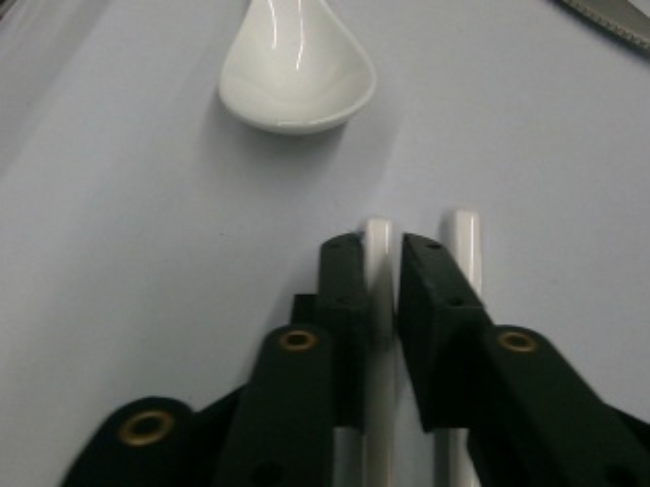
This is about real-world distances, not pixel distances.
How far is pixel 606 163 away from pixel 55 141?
0.167 metres

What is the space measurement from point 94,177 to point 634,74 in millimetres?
175

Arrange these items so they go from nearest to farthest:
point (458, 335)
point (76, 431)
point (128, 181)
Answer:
point (458, 335) < point (76, 431) < point (128, 181)

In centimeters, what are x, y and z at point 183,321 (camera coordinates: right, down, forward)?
(-3.6, 2.0, 11.5)

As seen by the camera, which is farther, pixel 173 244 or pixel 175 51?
pixel 175 51

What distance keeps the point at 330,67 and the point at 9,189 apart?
0.327 ft

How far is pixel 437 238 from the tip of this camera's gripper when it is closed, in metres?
0.022

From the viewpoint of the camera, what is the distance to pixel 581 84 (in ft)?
0.464

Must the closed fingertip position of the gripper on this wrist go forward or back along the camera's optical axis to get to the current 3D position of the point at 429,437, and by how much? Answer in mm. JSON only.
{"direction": "back", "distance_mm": 25}

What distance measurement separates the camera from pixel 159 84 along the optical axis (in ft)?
0.467

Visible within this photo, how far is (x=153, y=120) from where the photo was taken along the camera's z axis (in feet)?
0.451

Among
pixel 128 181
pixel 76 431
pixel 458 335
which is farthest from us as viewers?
pixel 128 181

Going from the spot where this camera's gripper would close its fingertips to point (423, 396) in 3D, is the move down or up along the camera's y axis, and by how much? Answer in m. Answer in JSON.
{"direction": "down", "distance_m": 0.019}

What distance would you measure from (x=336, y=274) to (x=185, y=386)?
5.2 cm

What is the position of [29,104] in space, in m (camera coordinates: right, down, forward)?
(-0.092, -0.043, 0.140)

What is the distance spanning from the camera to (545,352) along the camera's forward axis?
64 millimetres

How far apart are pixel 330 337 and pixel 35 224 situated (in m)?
0.101

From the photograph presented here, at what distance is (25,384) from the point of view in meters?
0.109

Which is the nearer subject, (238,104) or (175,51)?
(238,104)

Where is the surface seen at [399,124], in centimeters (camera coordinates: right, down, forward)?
(2.3, -3.7, 13.6)

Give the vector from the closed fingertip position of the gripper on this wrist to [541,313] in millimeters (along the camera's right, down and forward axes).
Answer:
(43, 11, 1)

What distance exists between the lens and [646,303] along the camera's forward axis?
0.115 meters

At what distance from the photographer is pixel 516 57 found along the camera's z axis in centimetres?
14.6

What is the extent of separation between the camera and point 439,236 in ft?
0.401

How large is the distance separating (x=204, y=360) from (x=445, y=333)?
0.065m

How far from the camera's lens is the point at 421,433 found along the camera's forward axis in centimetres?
8.8
